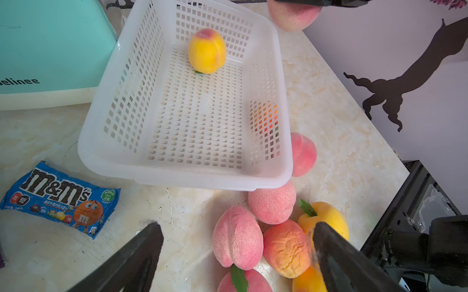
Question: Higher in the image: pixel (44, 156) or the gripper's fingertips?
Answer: In the image, pixel (44, 156) appears higher than the gripper's fingertips.

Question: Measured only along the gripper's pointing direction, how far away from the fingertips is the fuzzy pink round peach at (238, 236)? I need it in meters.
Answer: Estimated 0.077 meters.

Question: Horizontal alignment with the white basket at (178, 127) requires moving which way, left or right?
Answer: It's left for the white basket at (178, 127).

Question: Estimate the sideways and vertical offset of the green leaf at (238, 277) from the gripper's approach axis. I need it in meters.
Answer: To line the gripper up with the green leaf at (238, 277) in its own frame, it should move 0.003 meters right and 0.149 meters down.

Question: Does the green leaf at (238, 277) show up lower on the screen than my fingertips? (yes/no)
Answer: Yes.

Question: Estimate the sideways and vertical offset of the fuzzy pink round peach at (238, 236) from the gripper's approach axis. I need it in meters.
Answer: It's 0.003 meters right and 0.117 meters down.

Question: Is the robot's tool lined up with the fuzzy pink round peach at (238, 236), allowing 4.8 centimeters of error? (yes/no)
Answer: No

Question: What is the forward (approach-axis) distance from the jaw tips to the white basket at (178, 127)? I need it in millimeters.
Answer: Roughly 224 millimeters ahead of the tips.

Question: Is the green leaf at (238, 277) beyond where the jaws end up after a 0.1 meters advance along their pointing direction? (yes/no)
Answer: No

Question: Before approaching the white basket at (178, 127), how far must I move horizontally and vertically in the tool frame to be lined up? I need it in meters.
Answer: It's 0.108 meters left and 0.030 meters down in the gripper's frame.

